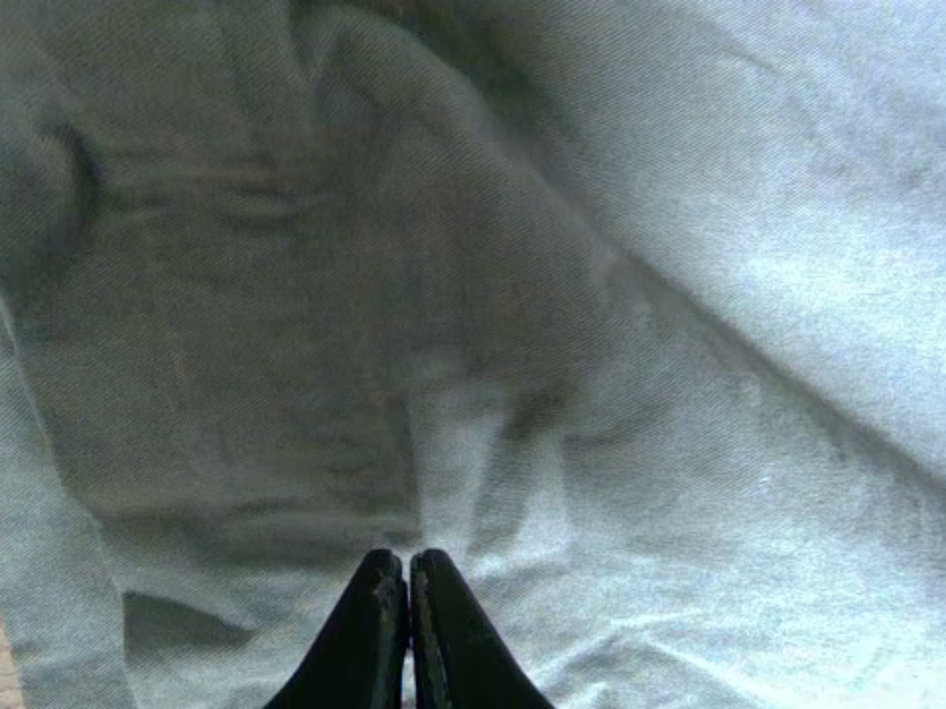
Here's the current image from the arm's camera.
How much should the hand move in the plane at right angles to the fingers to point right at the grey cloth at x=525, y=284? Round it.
2 centimetres to the right and 3 centimetres up in the gripper's own frame.
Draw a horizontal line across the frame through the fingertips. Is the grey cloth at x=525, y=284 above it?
Yes.
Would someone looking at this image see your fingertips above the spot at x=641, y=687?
Yes.
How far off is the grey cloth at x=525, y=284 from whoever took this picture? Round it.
Approximately 11 centimetres.
